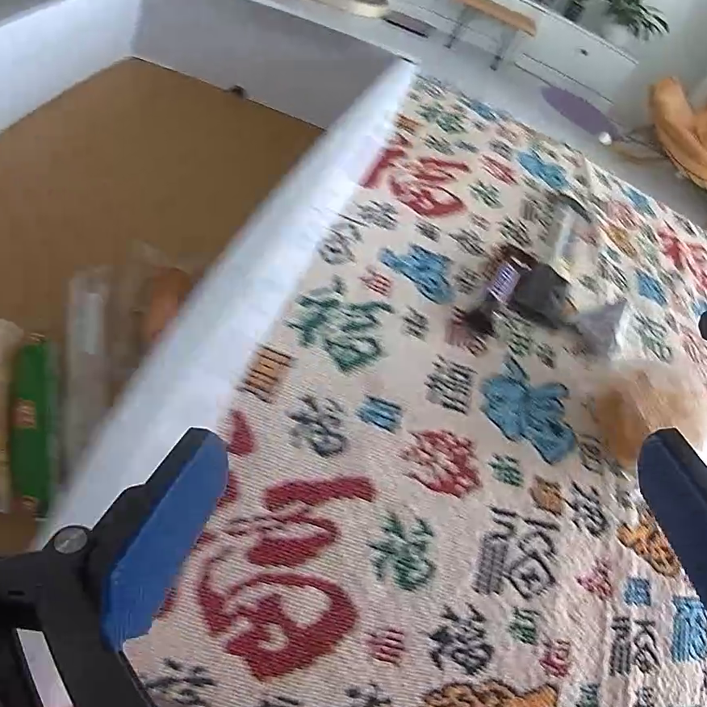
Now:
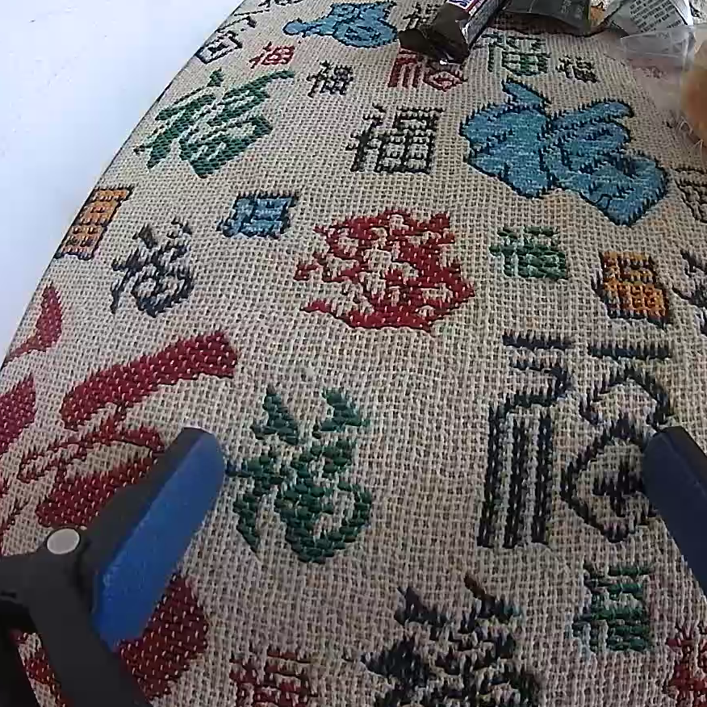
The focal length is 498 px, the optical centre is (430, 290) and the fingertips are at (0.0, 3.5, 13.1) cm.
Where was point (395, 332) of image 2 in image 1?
[446, 495]
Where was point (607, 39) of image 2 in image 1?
[567, 332]
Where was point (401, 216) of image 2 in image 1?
[451, 436]
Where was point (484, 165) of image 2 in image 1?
[491, 415]
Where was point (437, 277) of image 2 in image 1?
[465, 472]
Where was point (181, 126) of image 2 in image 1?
[319, 319]
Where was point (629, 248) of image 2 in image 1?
[549, 476]
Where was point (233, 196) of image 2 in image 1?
[364, 395]
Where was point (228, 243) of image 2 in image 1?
[365, 426]
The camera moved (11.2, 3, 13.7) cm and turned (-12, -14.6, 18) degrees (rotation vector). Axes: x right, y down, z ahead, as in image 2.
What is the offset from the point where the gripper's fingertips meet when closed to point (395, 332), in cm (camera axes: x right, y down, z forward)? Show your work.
In image 1: (446, 495)
Lens distortion: small
Corrected for the turn = (446, 495) rotated by (12, 14.6, -18) degrees = (618, 356)
Parallax in x = 618 − 395 = 223 px
Pixels from centre = 618 − 430 = 188 px
Depth = (focal length × move right − pixels from centre × move ahead) ÷ parallax = (498 × 11.2 − 188 × 13.7) ÷ 223 = (5577.6 − 2575.6) ÷ 223 = 3002 ÷ 223 = 13.5 cm
Right of the camera = (x − centre x) × depth ÷ focal length = (395 − 430) × 13.5 ÷ 498 = -0.9 cm
Down from the camera = (y − centre y) × depth ÷ focal length = (332 − 290) × 13.5 ÷ 498 = 1.1 cm
Offset = (right, down, depth) − fingertips = (-0.9, 1.1, 13.5) − (0.0, 3.5, 13.1) = (-0.9, -2.4, 0.4) cm
Between the fingers? no
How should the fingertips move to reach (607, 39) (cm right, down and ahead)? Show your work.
In image 1: (567, 332)
Lens distortion: too large to triangulate
Estimated depth ≈ 21.6 cm
Right of the camera ≈ 8.9 cm
Down from the camera ≈ -12.6 cm
Offset = (right, down, depth) − fingertips = (8.9, -12.6, 21.6) − (0.0, 3.5, 13.1) = (8.9, -16.1, 8.5) cm
Between the fingers? no
